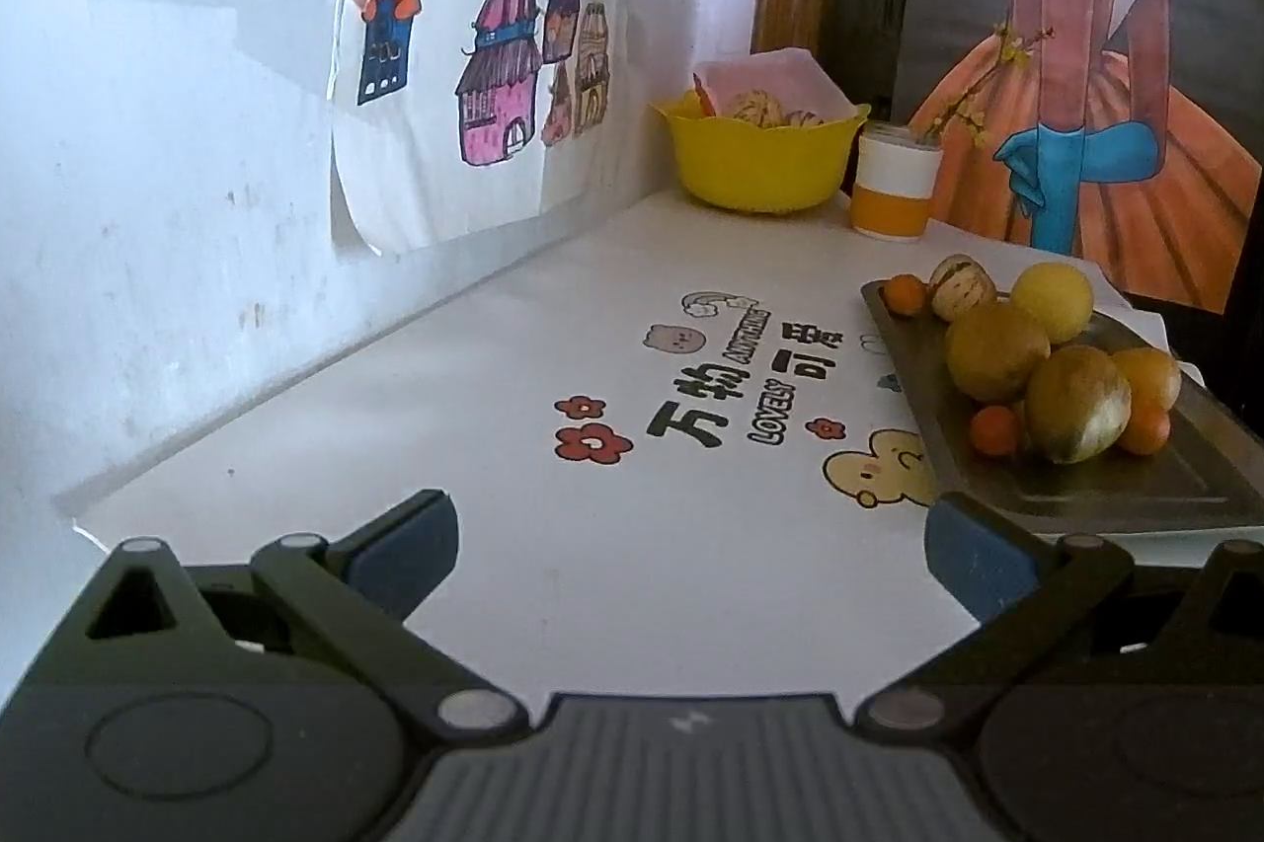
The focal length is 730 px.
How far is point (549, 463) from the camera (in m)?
0.270
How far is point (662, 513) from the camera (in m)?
0.249
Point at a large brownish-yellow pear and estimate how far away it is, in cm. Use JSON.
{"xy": [1077, 394], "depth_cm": 28.6}
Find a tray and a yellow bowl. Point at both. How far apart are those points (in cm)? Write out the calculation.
Tray: pixel (1215, 479), depth ≈ 29.2 cm
Yellow bowl: pixel (743, 167), depth ≈ 65.5 cm
Offset in the image plane ≈ 30.6 cm
Depth offset = 65.5 - 29.2 = 36.3 cm
Total distance = √(offset in the image plane² + depth offset²) = √(30.6² + 36.3²) = 47.5 cm
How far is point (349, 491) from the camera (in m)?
0.229
